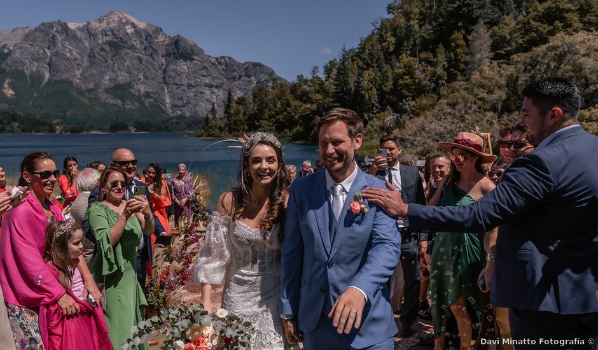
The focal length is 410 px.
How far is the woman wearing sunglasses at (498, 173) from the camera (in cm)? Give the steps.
Endpoints: (503, 160), (491, 180)
Real size ≈ 31.0 cm
Size in pixels = √((503 − 491)² + (180 − 160)²) = 23 px
Distance from the camera = focal length × real size ÷ size in pixels = 410 × 31.0 ÷ 23 = 552.6 cm
